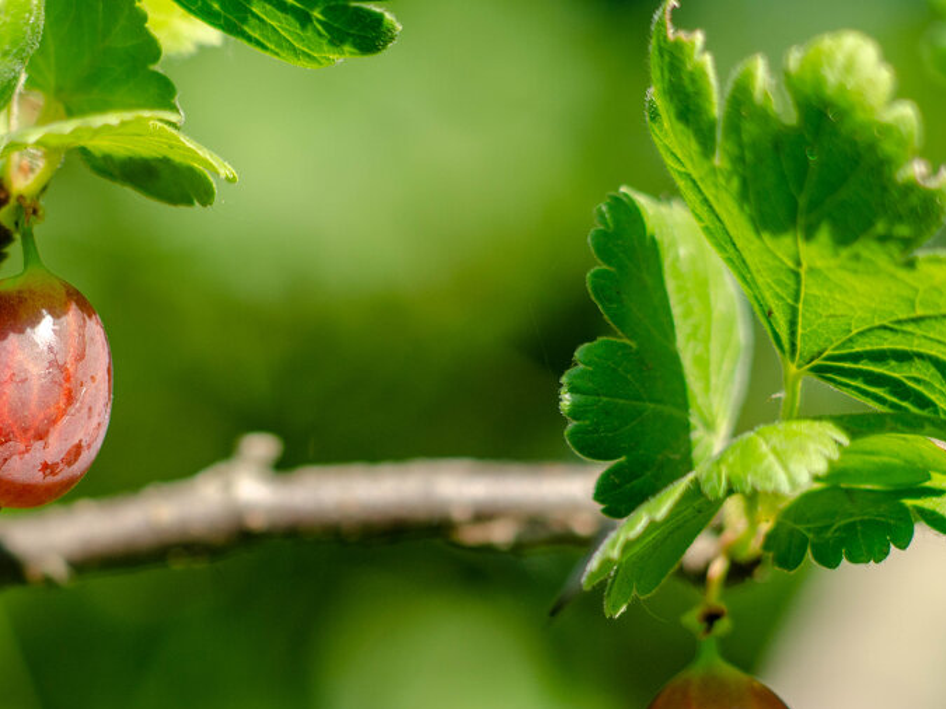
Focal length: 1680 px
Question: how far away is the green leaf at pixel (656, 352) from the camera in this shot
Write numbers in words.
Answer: Thirteen centimetres.

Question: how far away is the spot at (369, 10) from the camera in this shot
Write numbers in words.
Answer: Twelve centimetres.

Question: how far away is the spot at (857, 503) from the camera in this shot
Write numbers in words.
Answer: Thirteen centimetres.

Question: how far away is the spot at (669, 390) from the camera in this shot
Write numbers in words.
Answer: Thirteen centimetres.

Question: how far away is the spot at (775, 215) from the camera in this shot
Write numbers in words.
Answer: Twelve centimetres.

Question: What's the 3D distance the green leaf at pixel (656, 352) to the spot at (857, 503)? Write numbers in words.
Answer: Two centimetres.

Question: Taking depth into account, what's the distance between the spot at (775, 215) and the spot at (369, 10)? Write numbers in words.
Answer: Three centimetres.

